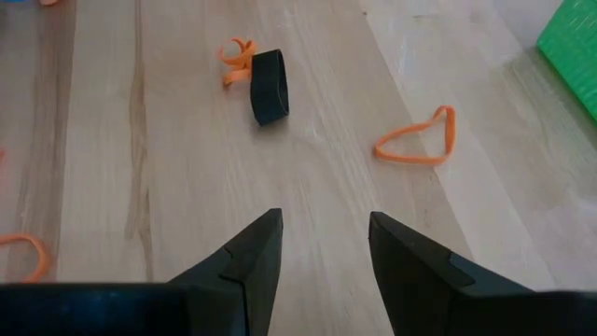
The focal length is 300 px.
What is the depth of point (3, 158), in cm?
17.9
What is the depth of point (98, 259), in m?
0.163
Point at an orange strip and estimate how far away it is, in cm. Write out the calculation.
Pixel: (422, 160)
Opposite edges: (411, 125), (432, 164)
Span in pixels = sqrt((432 - 411)^2 + (164 - 125)^2) = 44 px
Physical span ≈ 3.3 cm
Distance = focal length * physical span / span in pixels = 300 * 3.3 / 44 = 22.5 cm
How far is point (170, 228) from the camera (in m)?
0.174
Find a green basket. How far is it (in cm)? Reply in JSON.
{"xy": [566, 43], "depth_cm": 25.0}
